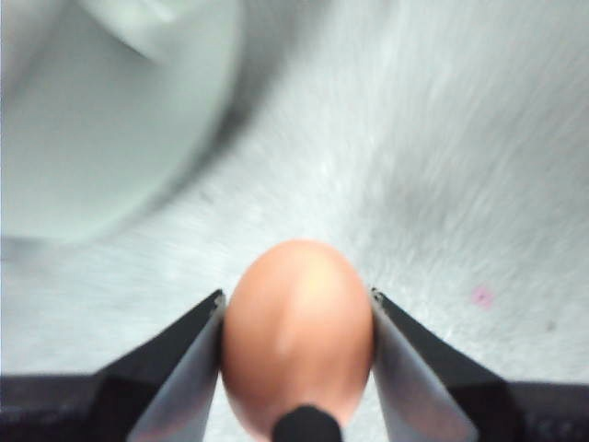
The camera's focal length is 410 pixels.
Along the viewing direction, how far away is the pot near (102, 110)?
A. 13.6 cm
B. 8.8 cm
A
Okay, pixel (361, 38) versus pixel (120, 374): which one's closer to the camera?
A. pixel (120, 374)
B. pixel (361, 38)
A
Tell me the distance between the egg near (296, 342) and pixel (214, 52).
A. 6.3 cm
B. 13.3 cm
B
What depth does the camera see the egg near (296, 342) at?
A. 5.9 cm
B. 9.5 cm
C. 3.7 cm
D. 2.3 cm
B
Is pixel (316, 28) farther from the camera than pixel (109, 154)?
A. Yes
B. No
A
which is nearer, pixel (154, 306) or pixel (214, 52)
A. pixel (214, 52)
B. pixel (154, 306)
A
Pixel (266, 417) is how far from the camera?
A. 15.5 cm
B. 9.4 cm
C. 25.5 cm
B
